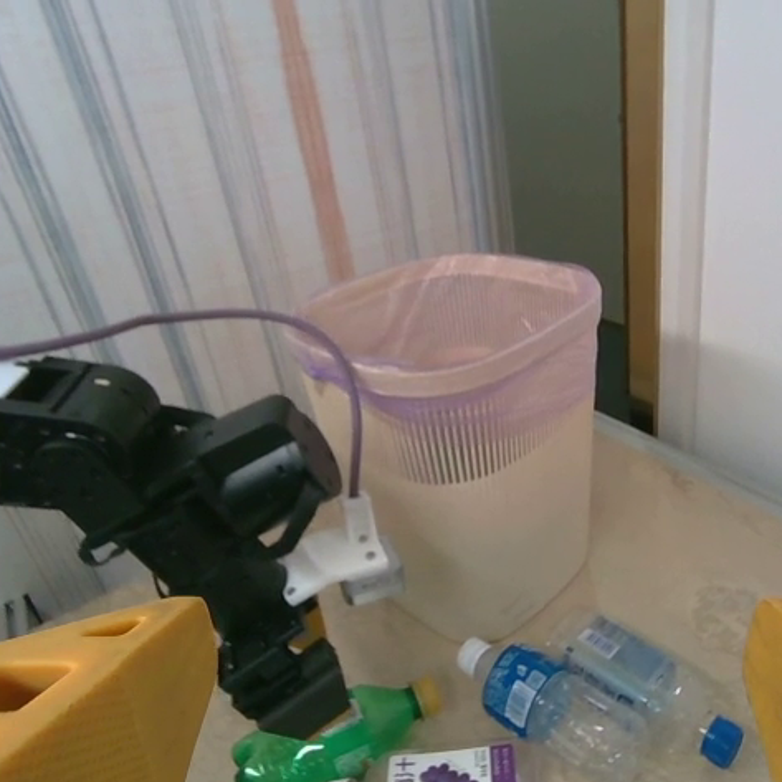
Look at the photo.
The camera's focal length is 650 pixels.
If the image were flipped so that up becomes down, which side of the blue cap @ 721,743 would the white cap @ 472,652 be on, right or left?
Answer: left
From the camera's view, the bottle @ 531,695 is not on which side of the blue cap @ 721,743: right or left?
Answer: right
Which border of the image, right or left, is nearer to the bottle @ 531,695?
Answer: right
